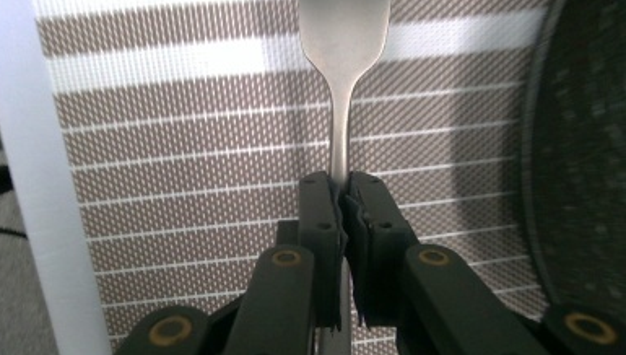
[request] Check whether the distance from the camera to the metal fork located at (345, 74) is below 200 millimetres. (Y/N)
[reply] Y.
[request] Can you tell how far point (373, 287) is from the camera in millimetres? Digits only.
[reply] 76
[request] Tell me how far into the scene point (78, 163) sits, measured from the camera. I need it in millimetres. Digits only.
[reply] 117
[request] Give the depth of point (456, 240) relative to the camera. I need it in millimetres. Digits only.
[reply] 134
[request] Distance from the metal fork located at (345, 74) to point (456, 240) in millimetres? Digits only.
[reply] 82
